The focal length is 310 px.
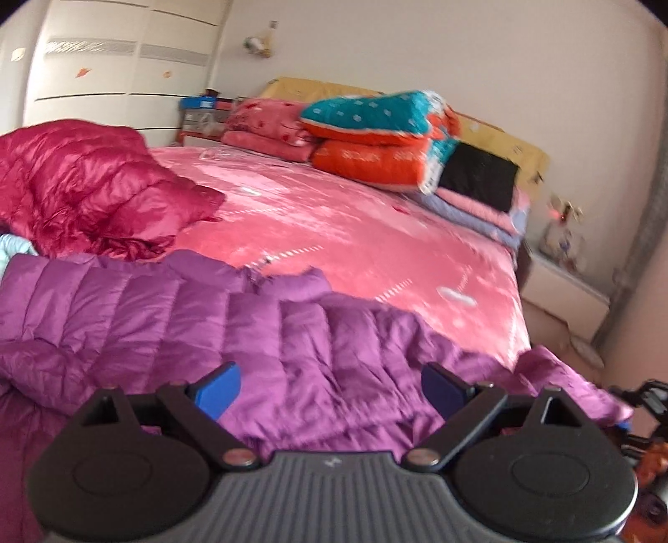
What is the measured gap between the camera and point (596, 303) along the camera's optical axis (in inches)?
43.31

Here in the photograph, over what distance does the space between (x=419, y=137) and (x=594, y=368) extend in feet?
3.854

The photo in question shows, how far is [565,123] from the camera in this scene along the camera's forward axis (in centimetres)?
115.8

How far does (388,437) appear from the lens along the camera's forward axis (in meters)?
0.224

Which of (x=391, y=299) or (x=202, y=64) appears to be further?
(x=202, y=64)

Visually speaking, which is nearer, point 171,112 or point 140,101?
point 140,101

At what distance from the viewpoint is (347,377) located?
0.857 feet

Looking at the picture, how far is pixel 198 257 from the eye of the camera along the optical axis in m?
0.335

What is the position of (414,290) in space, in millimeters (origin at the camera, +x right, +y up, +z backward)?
(141, 10, -532)

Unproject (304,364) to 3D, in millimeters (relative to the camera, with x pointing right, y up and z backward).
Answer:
(-22, -55, -251)

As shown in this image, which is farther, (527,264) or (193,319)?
(527,264)

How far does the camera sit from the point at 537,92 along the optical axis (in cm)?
116.7

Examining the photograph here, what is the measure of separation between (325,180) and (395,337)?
997 mm

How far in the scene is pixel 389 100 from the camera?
3.412 feet

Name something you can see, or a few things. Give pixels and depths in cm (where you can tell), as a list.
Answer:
- white nightstand (563, 292): 116.7 cm
- white wardrobe (112, 67)
- pink bed (375, 233): 75.7 cm

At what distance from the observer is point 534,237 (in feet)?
4.805

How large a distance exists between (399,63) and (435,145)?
0.771m

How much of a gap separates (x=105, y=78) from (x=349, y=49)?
1614 millimetres
